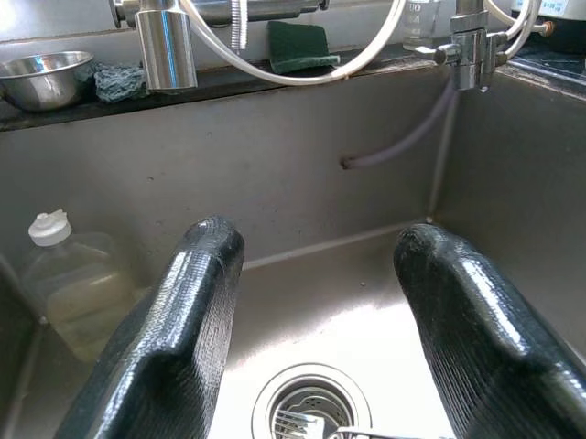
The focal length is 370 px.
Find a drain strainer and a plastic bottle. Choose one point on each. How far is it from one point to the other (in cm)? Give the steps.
Drain strainer: at (308, 389), depth ≈ 35.2 cm
Plastic bottle: at (78, 285), depth ≈ 33.0 cm
Gap across the image ≈ 23.0 cm
Depth gap = 35.2 − 33.0 = 2.2 cm
Straight-line distance = √(gap across the image² + depth gap²) = √(23.0² + 2.2²) = 23.1 cm
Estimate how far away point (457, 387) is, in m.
0.071
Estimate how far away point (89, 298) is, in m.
0.341
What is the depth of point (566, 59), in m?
0.342
